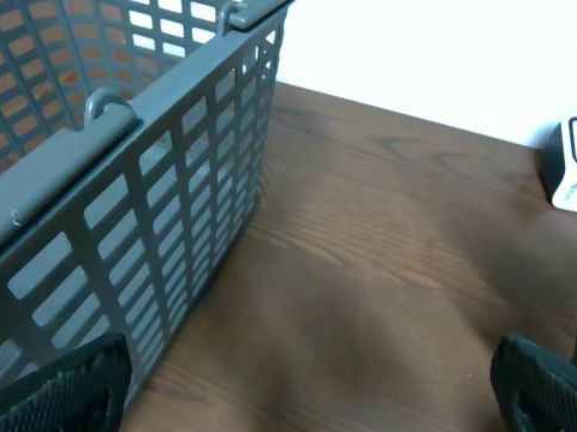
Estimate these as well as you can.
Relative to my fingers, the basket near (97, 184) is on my left.
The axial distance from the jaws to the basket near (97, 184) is 2.1 in.
